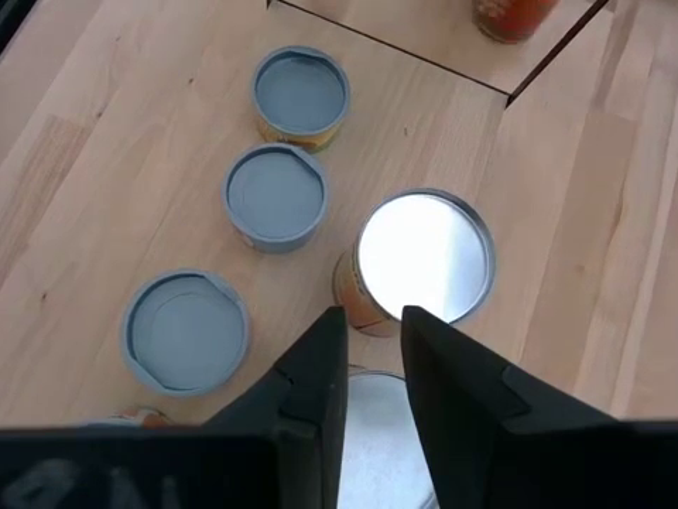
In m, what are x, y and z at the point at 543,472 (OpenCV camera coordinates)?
(0.023, 0.024, 0.050)

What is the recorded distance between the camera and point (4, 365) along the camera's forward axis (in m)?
0.311

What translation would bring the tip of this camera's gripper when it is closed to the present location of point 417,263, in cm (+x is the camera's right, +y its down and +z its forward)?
(2.6, -1.4, 10.6)

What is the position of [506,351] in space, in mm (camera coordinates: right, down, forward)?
(130, 75, 355)

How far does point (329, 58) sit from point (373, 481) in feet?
0.825

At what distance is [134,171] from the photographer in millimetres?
350

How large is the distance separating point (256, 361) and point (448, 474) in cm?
22.5

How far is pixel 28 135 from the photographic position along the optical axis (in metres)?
0.348

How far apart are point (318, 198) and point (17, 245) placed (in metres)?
0.226

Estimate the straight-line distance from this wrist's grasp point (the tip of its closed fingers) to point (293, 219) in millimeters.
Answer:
183

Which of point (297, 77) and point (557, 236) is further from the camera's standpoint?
point (557, 236)

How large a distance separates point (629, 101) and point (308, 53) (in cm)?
31.3

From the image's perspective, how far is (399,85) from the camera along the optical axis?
0.342 meters

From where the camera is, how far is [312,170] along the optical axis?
0.287 metres

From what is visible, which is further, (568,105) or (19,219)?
(568,105)

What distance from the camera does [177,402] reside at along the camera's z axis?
0.290m

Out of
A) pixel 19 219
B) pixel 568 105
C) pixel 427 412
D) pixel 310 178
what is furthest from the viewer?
pixel 568 105

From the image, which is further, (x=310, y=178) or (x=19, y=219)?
(x=19, y=219)

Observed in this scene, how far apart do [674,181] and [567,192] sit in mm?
108

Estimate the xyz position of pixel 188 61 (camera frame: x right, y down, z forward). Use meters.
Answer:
(-0.124, -0.159, 0.376)

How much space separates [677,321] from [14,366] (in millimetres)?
510

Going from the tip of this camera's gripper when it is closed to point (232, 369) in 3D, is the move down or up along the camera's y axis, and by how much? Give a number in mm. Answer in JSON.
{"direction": "down", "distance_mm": 41}

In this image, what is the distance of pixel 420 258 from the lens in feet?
0.707

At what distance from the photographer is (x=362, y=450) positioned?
19.5cm

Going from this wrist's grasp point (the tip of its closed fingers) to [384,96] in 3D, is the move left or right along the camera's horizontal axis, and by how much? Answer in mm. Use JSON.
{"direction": "right", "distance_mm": 23}

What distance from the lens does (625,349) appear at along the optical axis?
1.202 feet

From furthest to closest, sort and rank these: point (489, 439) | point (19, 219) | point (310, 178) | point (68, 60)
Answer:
point (68, 60), point (19, 219), point (310, 178), point (489, 439)
